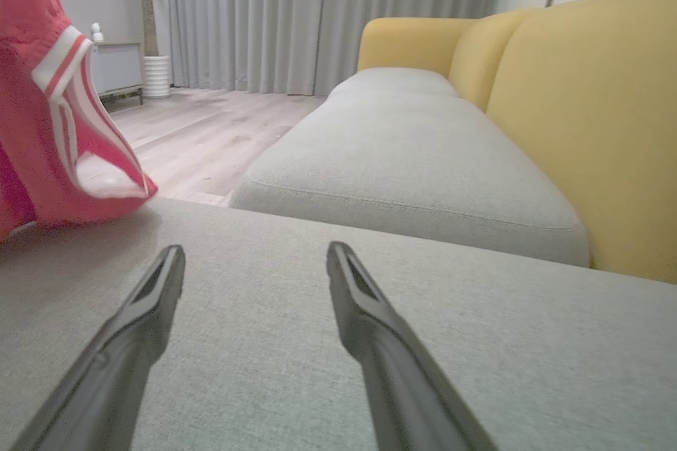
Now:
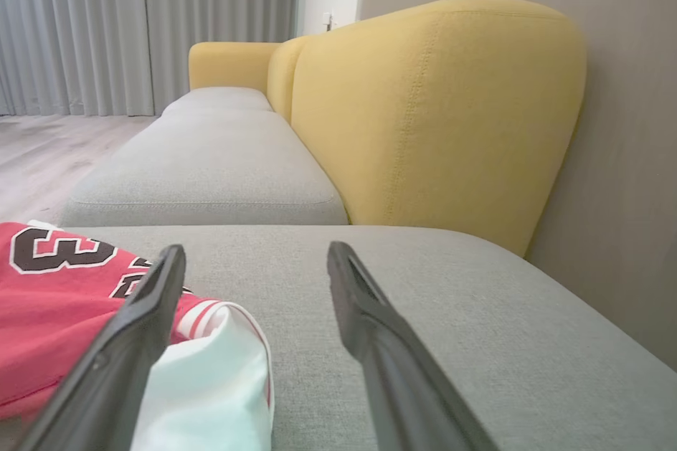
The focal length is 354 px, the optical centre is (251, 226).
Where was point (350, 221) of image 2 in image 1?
[592, 262]
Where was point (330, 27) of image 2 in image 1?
[552, 0]
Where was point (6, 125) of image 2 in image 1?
[181, 96]
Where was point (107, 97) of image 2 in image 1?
[270, 75]
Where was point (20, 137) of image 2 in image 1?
[191, 107]
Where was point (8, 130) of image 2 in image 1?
[183, 100]
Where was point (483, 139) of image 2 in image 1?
out of view
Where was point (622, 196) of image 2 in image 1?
out of view
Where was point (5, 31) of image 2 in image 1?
[191, 9]
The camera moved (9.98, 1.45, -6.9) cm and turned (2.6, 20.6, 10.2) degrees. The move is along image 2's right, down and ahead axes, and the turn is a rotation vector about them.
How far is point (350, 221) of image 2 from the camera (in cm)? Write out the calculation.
Same point in image 1: (592, 262)
Lens distortion: too large to triangulate
Estimated depth ≈ 72.4 cm
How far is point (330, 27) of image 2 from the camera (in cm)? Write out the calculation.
Same point in image 1: (552, 0)
Lens distortion: too large to triangulate
Estimated depth ≈ 214.5 cm
